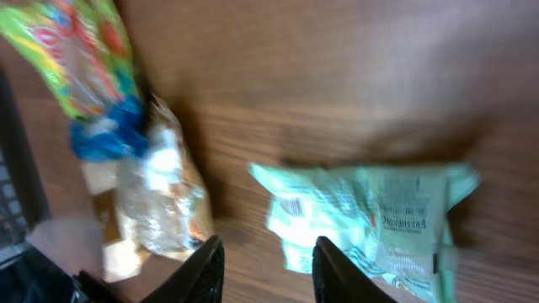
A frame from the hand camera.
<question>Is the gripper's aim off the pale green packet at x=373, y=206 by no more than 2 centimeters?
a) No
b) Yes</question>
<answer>a</answer>
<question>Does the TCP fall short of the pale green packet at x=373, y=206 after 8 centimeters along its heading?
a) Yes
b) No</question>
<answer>b</answer>
